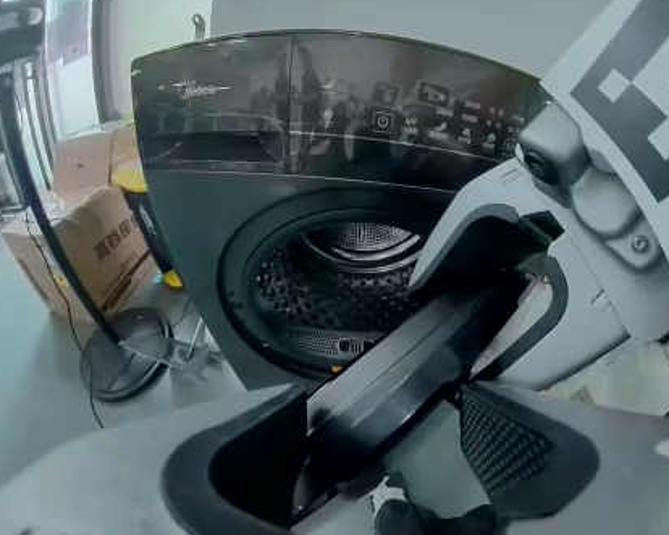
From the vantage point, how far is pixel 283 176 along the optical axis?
249 millimetres

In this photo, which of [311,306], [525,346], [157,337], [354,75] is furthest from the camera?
[157,337]

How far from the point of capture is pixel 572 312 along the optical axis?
0.221ft

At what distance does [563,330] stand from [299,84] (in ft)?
0.844

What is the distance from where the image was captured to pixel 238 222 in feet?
0.969

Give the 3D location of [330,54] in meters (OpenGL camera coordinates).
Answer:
(-0.011, 0.182, -0.172)

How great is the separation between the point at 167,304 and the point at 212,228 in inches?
35.53

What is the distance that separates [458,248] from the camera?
13.6cm

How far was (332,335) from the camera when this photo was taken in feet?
1.697

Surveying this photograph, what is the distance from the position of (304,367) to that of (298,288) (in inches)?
7.13

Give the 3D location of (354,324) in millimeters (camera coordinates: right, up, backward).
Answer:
(41, -121, -513)

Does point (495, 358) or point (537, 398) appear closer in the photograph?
point (537, 398)

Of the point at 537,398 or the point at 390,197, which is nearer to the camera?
the point at 537,398

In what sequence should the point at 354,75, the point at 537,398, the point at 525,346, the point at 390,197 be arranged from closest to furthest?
the point at 537,398, the point at 525,346, the point at 354,75, the point at 390,197

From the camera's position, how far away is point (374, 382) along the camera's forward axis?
10.0 centimetres

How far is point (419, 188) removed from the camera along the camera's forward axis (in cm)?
23.6

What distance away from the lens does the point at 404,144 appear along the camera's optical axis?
0.691ft

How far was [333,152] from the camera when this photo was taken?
22.6 cm

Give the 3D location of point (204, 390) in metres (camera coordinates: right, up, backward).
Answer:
(-0.442, -0.400, -0.737)

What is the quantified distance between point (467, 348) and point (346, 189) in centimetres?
20.0

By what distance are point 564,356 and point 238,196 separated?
310 mm

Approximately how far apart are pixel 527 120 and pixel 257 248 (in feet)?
1.162
